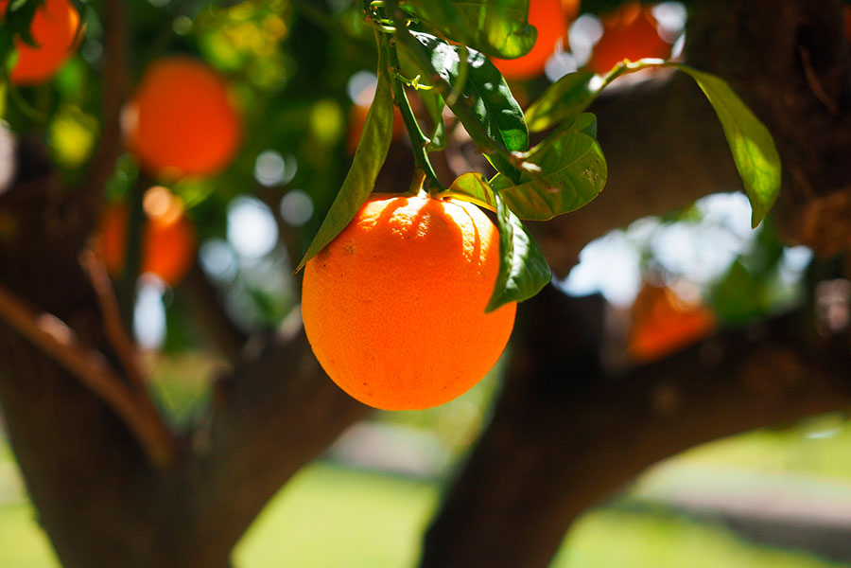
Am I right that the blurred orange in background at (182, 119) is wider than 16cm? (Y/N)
N
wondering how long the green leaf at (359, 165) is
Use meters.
Roughly 0.075m.
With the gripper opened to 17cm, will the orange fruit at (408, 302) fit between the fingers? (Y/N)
Y
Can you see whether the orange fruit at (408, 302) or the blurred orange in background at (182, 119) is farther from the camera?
Farther: the blurred orange in background
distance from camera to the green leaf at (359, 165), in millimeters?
377mm, roughly.
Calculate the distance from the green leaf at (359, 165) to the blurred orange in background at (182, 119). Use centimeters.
Looks like 49.1cm.
